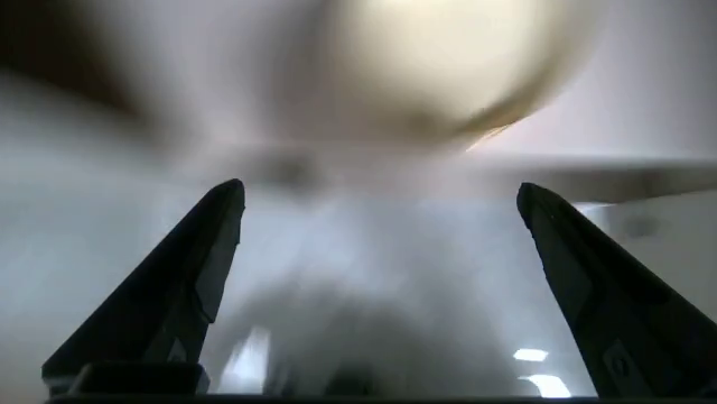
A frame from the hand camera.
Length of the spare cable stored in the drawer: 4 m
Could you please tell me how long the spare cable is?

4 m

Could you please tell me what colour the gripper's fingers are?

Black

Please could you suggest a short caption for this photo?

Gripper above a blurry, shiny surface

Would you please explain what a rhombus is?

A rhombus is a flat four-sided shape whose sides are all equal in length.

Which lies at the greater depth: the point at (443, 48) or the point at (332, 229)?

The point at (332, 229)

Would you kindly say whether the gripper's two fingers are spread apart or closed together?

Spread apart

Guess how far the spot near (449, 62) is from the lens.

25.7 cm

